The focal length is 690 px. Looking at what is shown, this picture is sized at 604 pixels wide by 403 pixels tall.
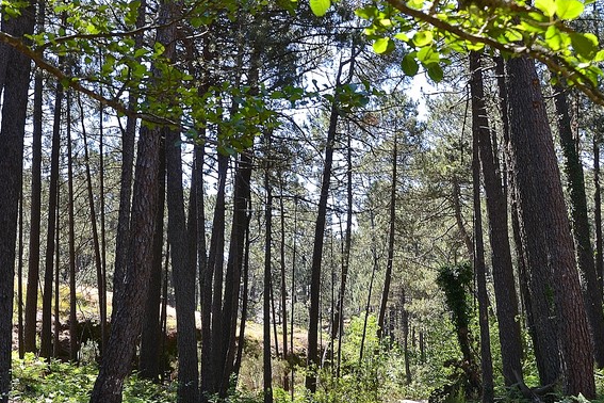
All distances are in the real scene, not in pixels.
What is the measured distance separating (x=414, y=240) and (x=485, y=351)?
49.9ft

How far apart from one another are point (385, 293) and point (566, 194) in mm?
8385

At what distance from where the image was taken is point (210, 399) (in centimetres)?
1479

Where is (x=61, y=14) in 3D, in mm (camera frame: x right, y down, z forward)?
(-1685, -1302, 4780)

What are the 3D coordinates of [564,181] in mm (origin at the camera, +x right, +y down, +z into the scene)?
(7301, -517, 19942)

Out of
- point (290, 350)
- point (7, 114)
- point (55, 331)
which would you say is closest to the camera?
point (7, 114)

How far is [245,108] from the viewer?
11.4 feet

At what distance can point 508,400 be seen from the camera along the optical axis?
11130 millimetres

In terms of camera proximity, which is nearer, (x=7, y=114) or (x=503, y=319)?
(x=7, y=114)

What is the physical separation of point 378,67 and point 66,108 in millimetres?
9770

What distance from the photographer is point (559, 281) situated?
9.44 meters

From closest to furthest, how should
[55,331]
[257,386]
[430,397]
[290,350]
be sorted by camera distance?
[430,397]
[55,331]
[257,386]
[290,350]

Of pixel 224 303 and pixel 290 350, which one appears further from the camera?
pixel 290 350

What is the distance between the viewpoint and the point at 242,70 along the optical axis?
638cm

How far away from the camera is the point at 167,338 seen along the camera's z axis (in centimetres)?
2435

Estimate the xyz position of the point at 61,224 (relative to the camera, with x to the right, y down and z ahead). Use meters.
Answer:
(-9.97, 0.95, 27.77)

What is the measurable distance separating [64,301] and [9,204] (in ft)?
65.4

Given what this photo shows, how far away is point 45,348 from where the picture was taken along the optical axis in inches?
754

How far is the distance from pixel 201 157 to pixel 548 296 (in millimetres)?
8163

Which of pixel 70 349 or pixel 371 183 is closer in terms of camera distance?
pixel 70 349

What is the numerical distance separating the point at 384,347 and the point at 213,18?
80.9 feet

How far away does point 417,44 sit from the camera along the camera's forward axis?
2.46 metres

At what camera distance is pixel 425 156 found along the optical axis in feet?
76.9
